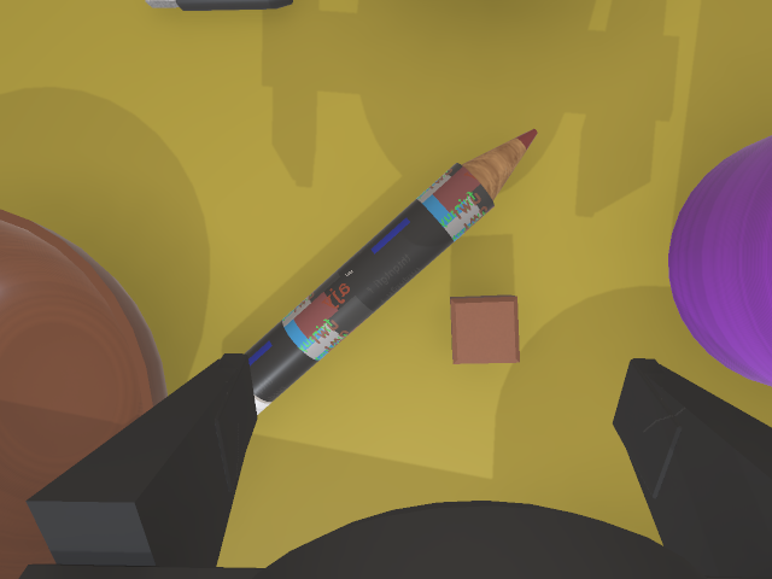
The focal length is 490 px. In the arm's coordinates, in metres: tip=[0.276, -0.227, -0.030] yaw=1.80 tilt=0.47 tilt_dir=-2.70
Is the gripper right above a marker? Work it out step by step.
Marker: pixel (380, 269)
Where the gripper would land: (438, 352)
Offset right in the image ≈ -0.019 m
Offset up in the image ≈ 0.029 m
Image right, in the arm's axes = (cos(yaw), sin(yaw)) = (cos(1.80), sin(1.80)) = (-0.227, 0.974)
Image up, in the arm's axes = (-sin(yaw), cos(yaw)) = (-0.974, -0.227)
Move = offset right · image right + offset up · image up = -0.019 · (-0.227, 0.974) + 0.029 · (-0.974, -0.227) = (-0.024, -0.025) m
Target = tip + move = (0.276, -0.227) + (-0.024, -0.025) = (0.252, -0.252) m
Distance to move = √((-0.024)² + (-0.025)²) = 0.035 m
Lined up (within 0.02 m)? 0.035 ≥ 0.02, so no
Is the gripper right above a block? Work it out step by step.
Block: pixel (485, 329)
Where the gripper would land: (438, 352)
Offset right in the image ≈ 0.014 m
Offset up in the image ≈ 0.011 m
Image right, in the arm's axes = (cos(yaw), sin(yaw)) = (cos(1.80), sin(1.80)) = (-0.227, 0.974)
Image up, in the arm's axes = (-sin(yaw), cos(yaw)) = (-0.974, -0.227)
Move = offset right · image right + offset up · image up = 0.014 · (-0.227, 0.974) + 0.011 · (-0.974, -0.227) = (-0.014, 0.011) m
Target = tip + move = (0.276, -0.227) + (-0.014, 0.011) = (0.262, -0.216) m
Distance to move = √((-0.014)² + 0.011²) = 0.018 m
Lined up (within 0.02 m)? 0.018 < 0.02, so yes
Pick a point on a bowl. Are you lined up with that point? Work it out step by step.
Bowl: pixel (60, 372)
Where the gripper would land: (438, 352)
Offset right in the image ≈ -0.142 m
Offset up in the image ≈ -0.011 m
Image right, in the arm's axes = (cos(yaw), sin(yaw)) = (cos(1.80), sin(1.80)) = (-0.227, 0.974)
Image up, in the arm's axes = (-sin(yaw), cos(yaw)) = (-0.974, -0.227)
Move = offset right · image right + offset up · image up = -0.142 · (-0.227, 0.974) + (-0.011) · (-0.974, -0.227) = (0.043, -0.136) m
Target = tip + move = (0.276, -0.227) + (0.043, -0.136) = (0.319, -0.363) m
Distance to move = √(0.043² + (-0.136)²) = 0.143 m
Lined up (within 0.02 m)? 0.143 ≥ 0.02, so no
